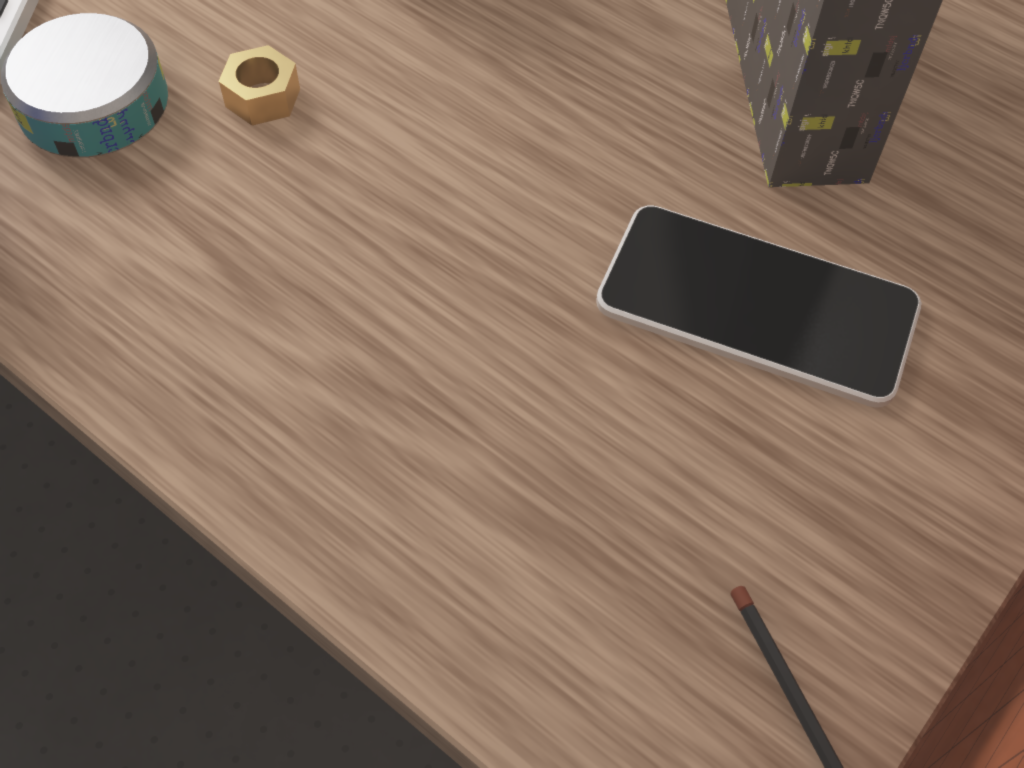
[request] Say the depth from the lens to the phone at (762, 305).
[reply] 24.2 in
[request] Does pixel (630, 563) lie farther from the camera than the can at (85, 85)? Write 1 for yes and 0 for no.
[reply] 0
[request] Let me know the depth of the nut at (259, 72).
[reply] 27.4 in
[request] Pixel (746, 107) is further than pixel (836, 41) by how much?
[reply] 4.8 in
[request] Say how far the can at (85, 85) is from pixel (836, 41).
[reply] 15.6 in
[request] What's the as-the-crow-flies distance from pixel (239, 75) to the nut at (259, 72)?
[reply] 0.5 in
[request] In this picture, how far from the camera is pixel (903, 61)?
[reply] 23.3 in
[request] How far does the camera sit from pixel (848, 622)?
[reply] 21.1 in
